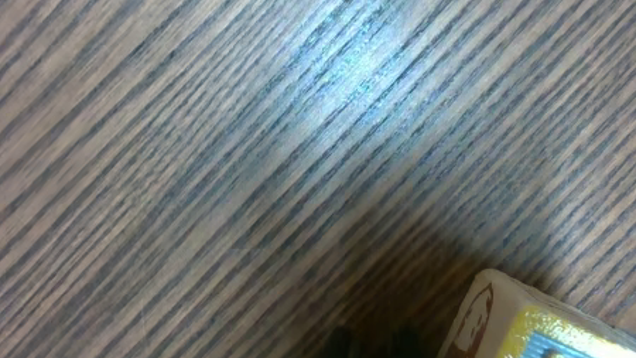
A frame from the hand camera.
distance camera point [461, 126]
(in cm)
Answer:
9.3cm.
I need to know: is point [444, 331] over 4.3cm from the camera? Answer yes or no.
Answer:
Yes.
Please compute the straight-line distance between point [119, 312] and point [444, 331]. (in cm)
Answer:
7.0cm.
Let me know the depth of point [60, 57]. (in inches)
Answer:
4.2in.
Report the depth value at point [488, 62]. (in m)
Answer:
0.092m.
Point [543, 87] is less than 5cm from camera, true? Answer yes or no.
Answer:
No.
